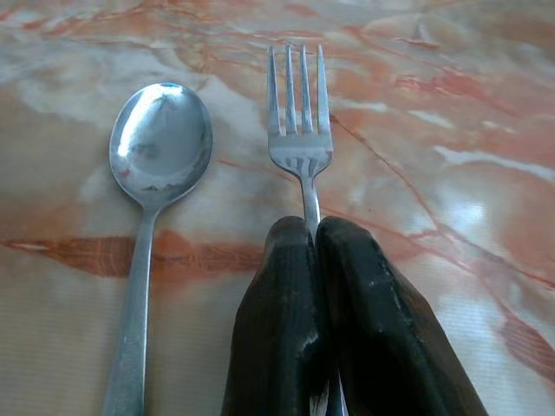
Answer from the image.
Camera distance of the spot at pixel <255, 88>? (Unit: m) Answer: Roughly 0.168 meters.
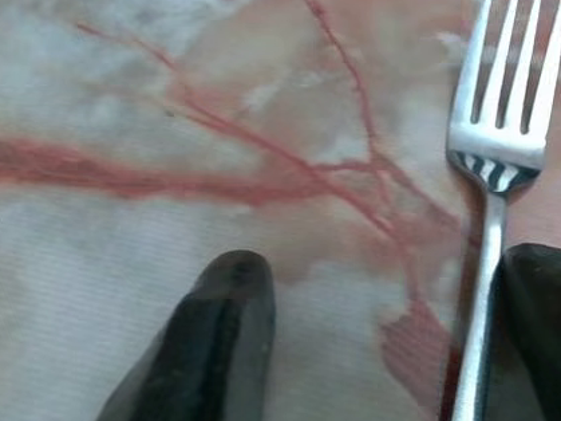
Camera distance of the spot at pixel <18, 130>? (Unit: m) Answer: Roughly 0.130 meters.
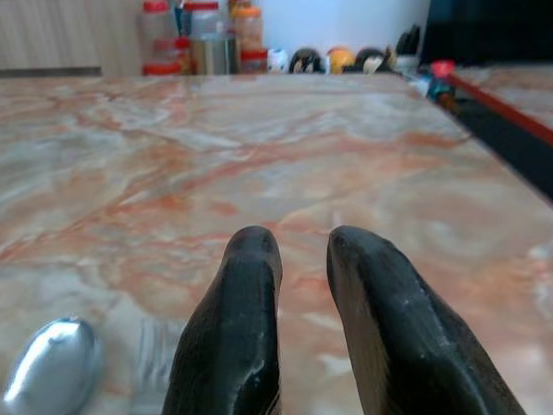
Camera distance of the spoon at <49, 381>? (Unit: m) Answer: Roughly 0.153 meters.
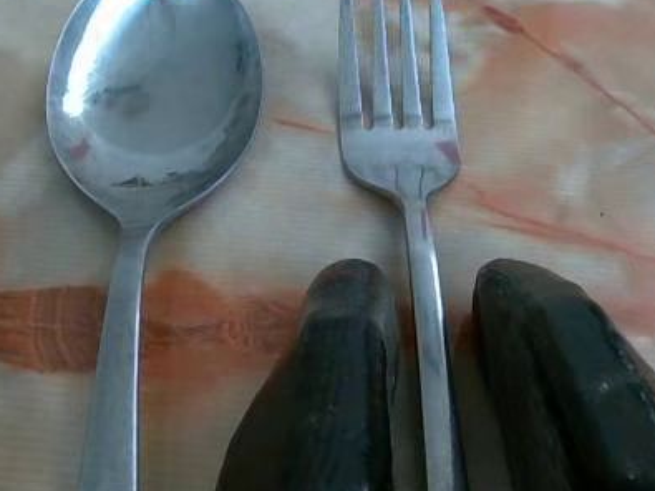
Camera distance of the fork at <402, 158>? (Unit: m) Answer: Roughly 0.116 meters.
